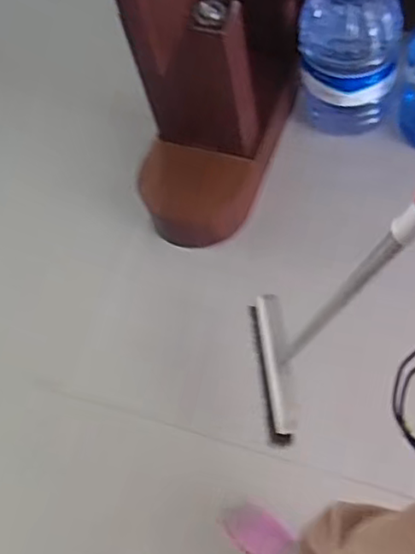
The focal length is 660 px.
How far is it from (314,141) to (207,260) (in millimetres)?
403

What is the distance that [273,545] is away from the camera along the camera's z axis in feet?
3.848

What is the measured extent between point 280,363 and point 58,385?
1.895 ft

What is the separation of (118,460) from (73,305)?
35.5 cm

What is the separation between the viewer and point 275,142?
162.9cm

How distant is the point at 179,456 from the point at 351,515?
0.498 meters

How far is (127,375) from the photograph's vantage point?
150.4cm

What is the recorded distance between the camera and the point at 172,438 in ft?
4.571

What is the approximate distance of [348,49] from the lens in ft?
5.019

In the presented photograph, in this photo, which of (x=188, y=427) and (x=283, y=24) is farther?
(x=283, y=24)

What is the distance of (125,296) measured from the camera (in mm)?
1497

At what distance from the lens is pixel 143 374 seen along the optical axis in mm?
1514

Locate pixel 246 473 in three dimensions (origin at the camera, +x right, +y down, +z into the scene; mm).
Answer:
(83, 409, 1356)

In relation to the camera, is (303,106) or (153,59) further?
(303,106)

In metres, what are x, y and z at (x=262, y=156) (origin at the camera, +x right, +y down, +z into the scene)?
(0.139, -0.295, 1.624)

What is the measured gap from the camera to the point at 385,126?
1.639 meters

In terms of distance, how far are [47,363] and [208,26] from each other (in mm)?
778

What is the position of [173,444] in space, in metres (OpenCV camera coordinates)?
(-0.068, 0.352, 1.386)

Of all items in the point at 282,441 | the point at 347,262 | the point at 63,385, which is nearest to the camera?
the point at 282,441

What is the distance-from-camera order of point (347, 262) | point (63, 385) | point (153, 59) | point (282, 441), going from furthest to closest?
point (347, 262) > point (63, 385) > point (153, 59) > point (282, 441)

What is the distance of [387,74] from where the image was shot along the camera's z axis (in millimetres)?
1543

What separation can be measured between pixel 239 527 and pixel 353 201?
848mm
